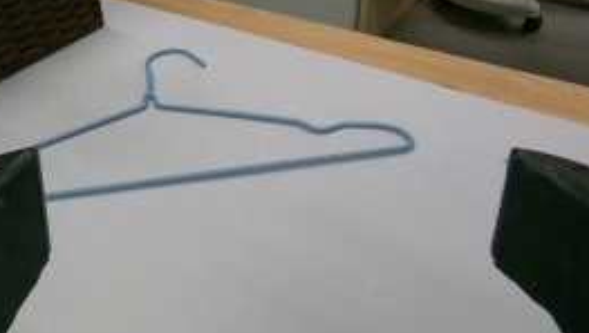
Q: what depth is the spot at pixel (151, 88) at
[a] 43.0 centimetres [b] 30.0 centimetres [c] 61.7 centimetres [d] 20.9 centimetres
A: a
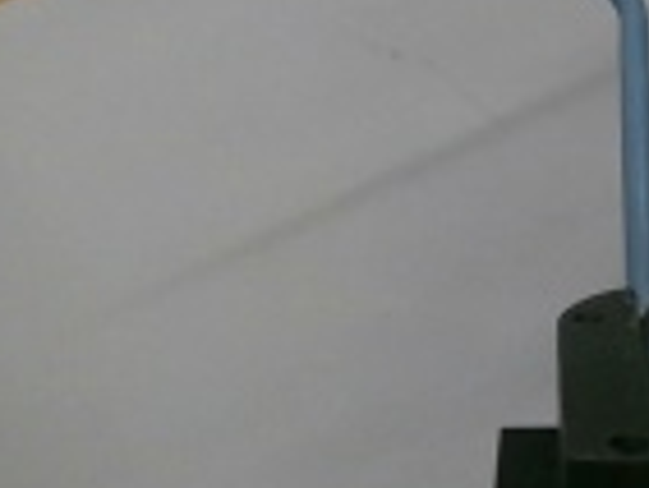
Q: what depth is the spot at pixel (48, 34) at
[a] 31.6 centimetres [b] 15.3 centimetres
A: a
